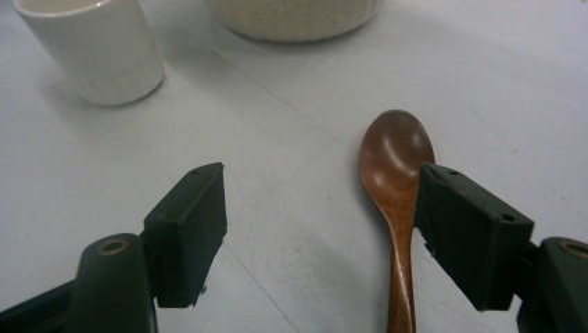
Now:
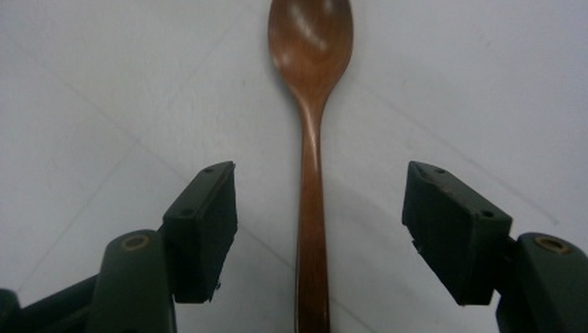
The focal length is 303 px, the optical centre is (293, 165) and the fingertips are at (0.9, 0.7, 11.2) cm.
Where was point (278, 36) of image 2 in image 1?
[370, 162]
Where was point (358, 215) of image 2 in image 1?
out of view
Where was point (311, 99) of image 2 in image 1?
[398, 219]
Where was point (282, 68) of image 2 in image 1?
[370, 189]
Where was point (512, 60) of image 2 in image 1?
out of view
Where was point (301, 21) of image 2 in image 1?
[393, 152]
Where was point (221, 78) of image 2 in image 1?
[308, 191]
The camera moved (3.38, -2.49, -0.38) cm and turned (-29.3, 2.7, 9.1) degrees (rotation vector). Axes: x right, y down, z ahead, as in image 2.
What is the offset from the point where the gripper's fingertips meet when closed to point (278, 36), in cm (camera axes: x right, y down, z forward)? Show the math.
In image 1: (370, 162)
Lens distortion: small
Without the rotation = (370, 162) rotated by (29.3, -2.7, -9.1) degrees = (351, -21)
Disparity in x = 351 − 278 = 73 px
Pixels from centre = 351 − 293 = 58 px
Depth = (focal length × move right − pixels from centre × move ahead) / disparity = (303 × 3.38 − 58 × (-0.38)) / 73 = (1024.14 − (-22.04)) / 73 = 1046.18 / 73 = 14.3 cm
Right of the camera = (x − centre x) × depth / focal length = (278 − 293) × 14.3 / 303 = -0.7 cm
Down from the camera = (y − centre y) × depth / focal length = (36 − 165) × 14.3 / 303 = -6.1 cm
Offset = (right, down, depth) − fingertips = (-0.7, -6.1, 14.3) − (0.9, 0.7, 11.2) = (-1.6, -6.8, 3.1) cm
Would the fingertips close on that exact spot? no
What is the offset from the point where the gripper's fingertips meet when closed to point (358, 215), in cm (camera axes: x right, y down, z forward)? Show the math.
In image 1: out of view, so can't triangulate
Depth ≈ 14.6 cm
Right of the camera = (x − centre x) × depth / focal length = (358 − 293) × 14.6 / 303 = 3.1 cm
Down from the camera = (y − centre y) × depth / focal length = (215 − 165) × 14.6 / 303 = 2.4 cm
Offset = (right, down, depth) − fingertips = (3.1, 2.4, 14.6) − (0.9, 0.7, 11.2) = (2.2, 1.7, 3.4) cm
Would the fingertips close on that exact spot? no
